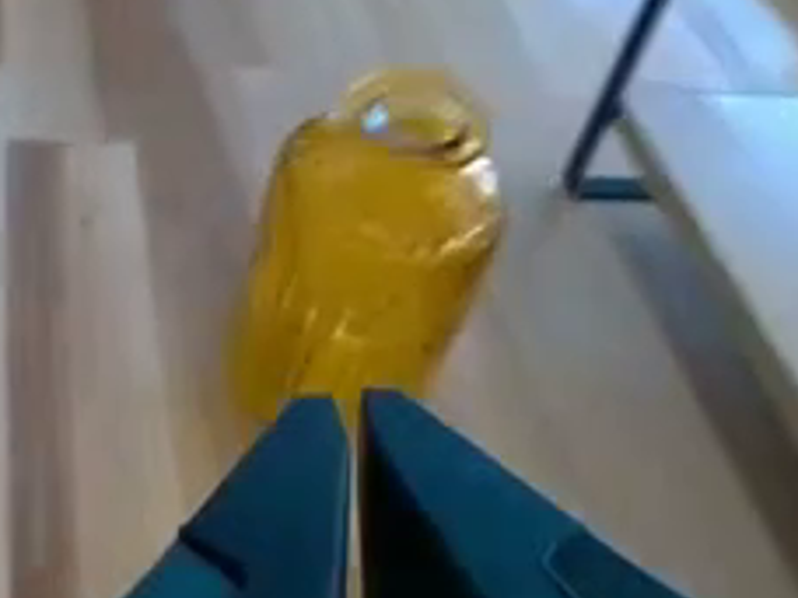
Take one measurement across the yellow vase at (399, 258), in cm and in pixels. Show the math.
True span ≈ 5.6 cm
Opposite edges: (259, 227), (477, 276)
Apparent span = √((477 - 259)² + (276 - 227)²) = 223 px
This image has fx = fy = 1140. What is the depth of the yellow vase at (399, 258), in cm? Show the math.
Depth = focal length · true span / apparent span = 1140 · 5.6 / 223 = 28.6 cm
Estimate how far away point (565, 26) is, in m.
0.510
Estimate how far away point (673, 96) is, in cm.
39.6
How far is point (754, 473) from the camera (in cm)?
33.9
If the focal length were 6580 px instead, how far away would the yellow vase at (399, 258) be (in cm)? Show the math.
Depth = focal length · true span / apparent span = 6580 · 5.6 / 223 = 165.2 cm
